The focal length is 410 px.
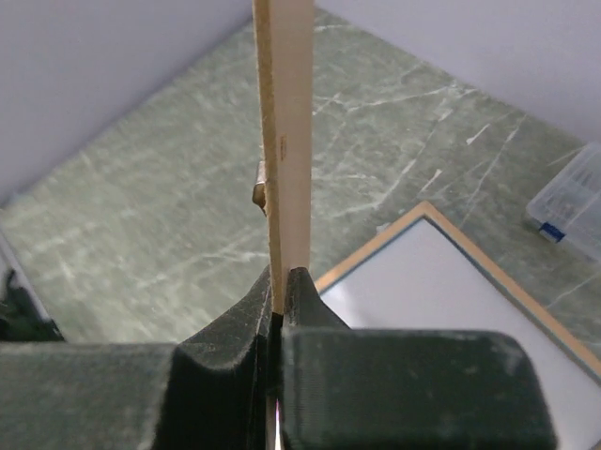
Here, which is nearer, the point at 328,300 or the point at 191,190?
the point at 328,300

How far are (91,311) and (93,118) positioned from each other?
35.9 cm

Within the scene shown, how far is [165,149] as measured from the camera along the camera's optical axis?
696mm

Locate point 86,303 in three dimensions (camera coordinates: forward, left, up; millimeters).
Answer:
(588, 309, -113)

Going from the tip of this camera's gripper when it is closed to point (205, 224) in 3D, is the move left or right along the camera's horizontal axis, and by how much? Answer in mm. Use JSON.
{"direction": "left", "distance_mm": 139}

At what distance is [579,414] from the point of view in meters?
0.42

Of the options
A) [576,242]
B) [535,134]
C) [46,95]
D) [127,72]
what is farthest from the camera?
[127,72]

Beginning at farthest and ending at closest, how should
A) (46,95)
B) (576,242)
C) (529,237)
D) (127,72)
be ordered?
1. (127,72)
2. (46,95)
3. (529,237)
4. (576,242)

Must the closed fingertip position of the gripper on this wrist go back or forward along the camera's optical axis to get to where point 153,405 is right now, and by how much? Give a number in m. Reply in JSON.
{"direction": "back", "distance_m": 0.118}

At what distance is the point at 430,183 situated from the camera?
579 mm

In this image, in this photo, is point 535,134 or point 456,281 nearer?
point 456,281

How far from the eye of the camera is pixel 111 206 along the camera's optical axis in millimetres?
662

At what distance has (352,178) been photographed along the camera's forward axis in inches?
23.79

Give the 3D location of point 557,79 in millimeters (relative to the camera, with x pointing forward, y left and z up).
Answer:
(527, -338, 192)

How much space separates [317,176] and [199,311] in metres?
0.26

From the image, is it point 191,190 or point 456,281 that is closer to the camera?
point 456,281

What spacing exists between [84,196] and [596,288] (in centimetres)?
75.3

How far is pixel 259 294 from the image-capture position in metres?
0.11

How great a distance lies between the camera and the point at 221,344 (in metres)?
0.08

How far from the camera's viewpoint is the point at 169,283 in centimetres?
57.9

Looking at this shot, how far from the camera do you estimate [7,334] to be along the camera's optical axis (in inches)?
19.30

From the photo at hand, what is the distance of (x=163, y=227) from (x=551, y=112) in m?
0.59

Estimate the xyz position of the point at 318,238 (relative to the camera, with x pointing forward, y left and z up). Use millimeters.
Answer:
(569, -25, -19)

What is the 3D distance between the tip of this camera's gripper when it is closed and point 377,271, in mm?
400

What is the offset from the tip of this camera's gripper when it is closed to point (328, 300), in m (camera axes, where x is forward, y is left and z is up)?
(0.378, -0.040, -0.080)

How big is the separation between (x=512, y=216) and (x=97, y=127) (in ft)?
2.33

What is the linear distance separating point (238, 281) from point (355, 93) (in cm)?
36.7
